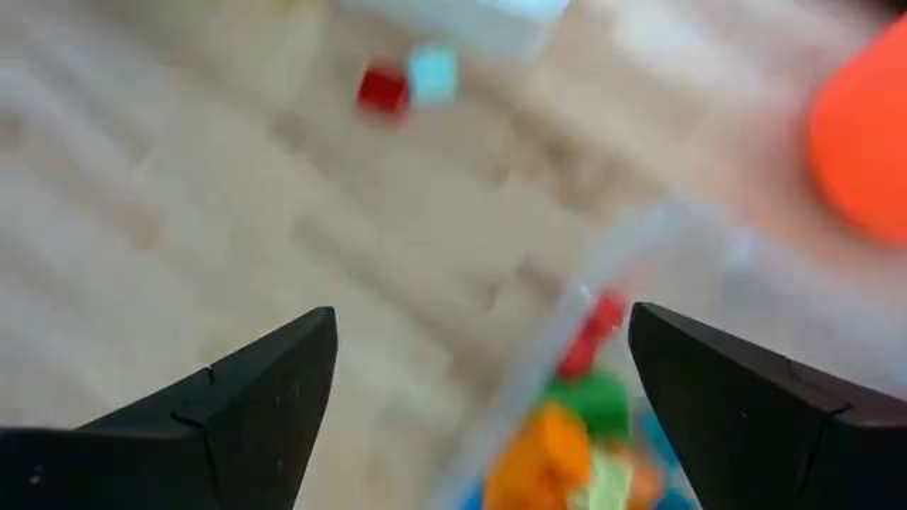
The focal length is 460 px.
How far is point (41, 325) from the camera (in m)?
0.34
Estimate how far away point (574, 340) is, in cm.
29.8
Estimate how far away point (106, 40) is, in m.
0.37
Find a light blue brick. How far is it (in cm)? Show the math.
Location: (432, 71)
Endpoints: (431, 44), (435, 103)
Size in the image = √((435 − 431)² + (103 − 44)²) = 59 px
Real size ≈ 4.2 cm
Depth = focal length × real size ÷ size in the image = 460 × 4.2 ÷ 59 = 32.7 cm
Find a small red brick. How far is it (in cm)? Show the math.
Location: (383, 89)
Endpoints: (361, 81), (409, 96)
Size in the image = √((409 − 361)² + (96 − 81)²) = 50 px
Real size ≈ 3.7 cm
Depth = focal length × real size ÷ size in the image = 460 × 3.7 ÷ 50 = 34.0 cm
